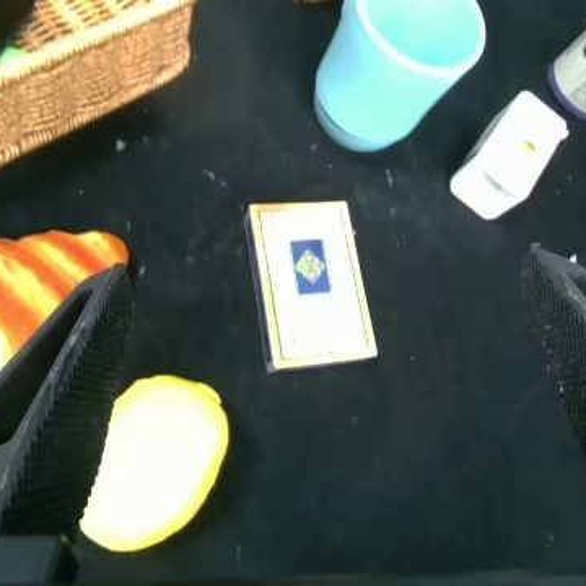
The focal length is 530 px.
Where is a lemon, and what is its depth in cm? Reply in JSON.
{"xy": [168, 425], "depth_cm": 22.5}
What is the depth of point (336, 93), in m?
0.32
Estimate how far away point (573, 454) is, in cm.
33.3
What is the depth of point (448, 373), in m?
0.33
